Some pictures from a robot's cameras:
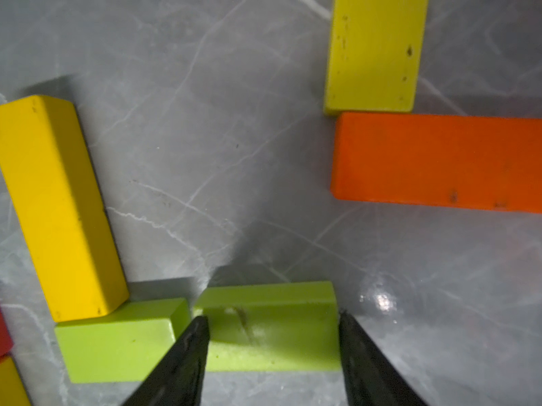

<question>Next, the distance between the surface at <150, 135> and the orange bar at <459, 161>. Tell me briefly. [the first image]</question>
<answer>About 11.8 cm.</answer>
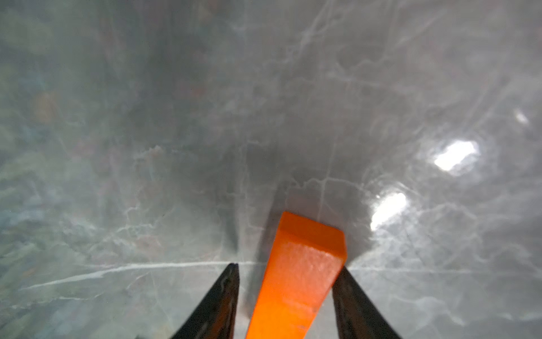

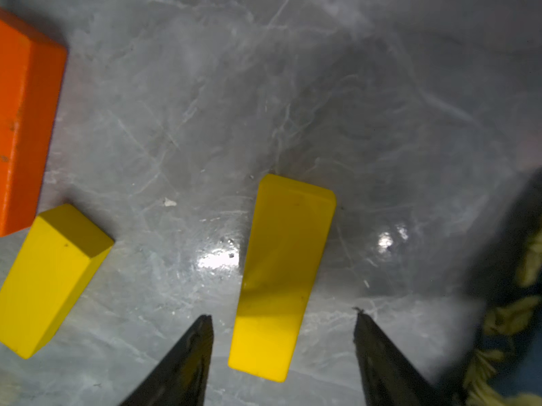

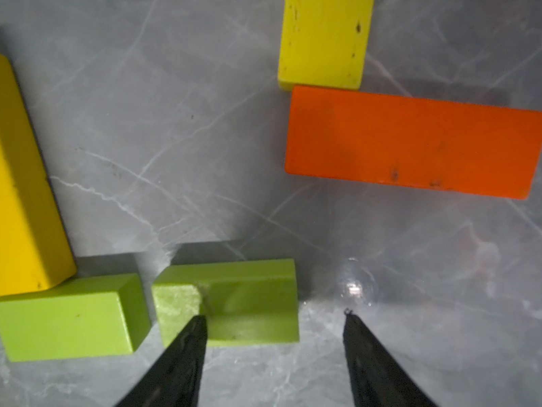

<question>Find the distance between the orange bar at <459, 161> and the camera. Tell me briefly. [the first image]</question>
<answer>Roughly 7.8 cm from the viewpoint.</answer>
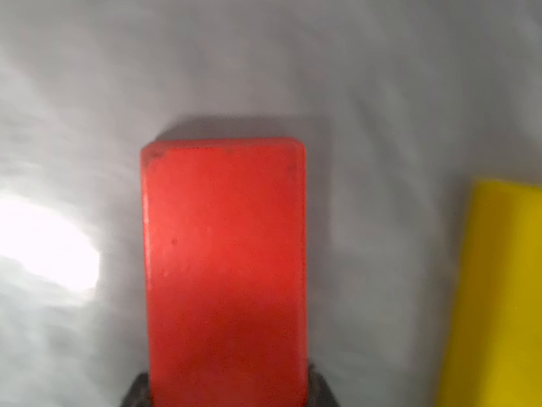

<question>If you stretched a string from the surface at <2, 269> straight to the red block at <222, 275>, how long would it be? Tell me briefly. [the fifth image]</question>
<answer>I'd say 4.9 cm.</answer>
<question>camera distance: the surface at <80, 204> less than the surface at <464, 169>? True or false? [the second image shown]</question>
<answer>false</answer>
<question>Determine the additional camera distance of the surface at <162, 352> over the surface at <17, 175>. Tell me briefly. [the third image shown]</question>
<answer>3.9 cm behind.</answer>
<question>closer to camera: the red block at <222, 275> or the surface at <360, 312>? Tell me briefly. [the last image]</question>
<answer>That's the red block at <222, 275>.</answer>
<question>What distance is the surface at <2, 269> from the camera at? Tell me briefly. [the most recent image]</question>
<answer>8.8 cm.</answer>
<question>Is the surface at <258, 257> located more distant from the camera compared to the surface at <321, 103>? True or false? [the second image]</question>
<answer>true</answer>
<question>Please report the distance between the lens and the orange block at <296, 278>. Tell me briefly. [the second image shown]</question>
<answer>Close to 8.2 cm.</answer>
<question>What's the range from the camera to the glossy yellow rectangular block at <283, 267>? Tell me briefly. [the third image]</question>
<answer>About 9.3 cm from the camera.</answer>
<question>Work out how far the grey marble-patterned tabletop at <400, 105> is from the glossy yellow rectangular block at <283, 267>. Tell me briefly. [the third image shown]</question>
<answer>About 7.3 cm apart.</answer>
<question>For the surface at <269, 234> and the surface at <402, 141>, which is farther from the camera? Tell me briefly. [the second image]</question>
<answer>The surface at <269, 234> is further away.</answer>
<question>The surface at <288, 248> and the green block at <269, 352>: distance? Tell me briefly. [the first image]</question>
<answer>Straight line: 3.9 cm.</answer>
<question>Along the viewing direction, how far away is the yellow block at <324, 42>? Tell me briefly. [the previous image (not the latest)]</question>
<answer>Roughly 7.8 cm from the viewpoint.</answer>
